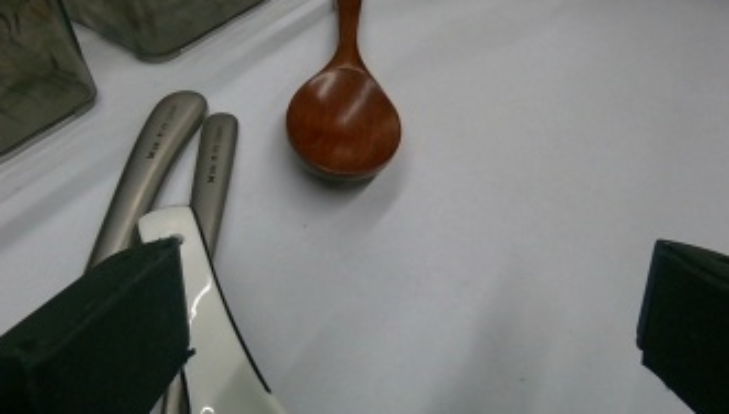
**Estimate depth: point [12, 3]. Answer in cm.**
14.4 centimetres

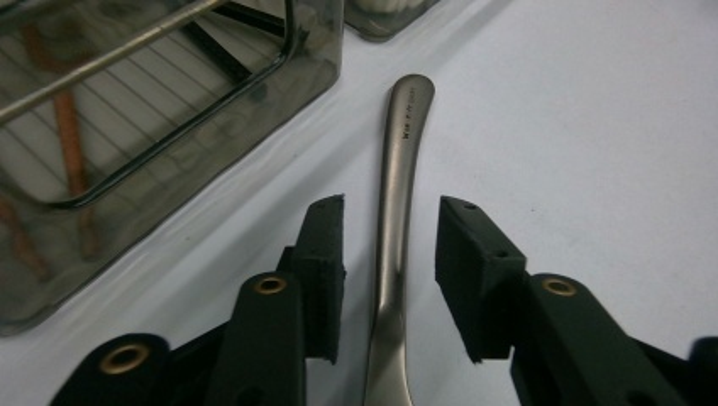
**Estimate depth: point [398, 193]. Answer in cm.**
13.5 centimetres

